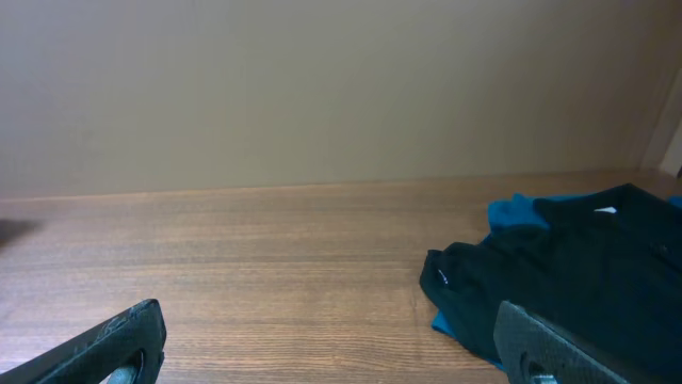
TCP to the black cloth near (x=588, y=271) along tool axis: 204 mm
the black cloth near (x=588, y=271) offset from gripper (L/R): right 245 mm
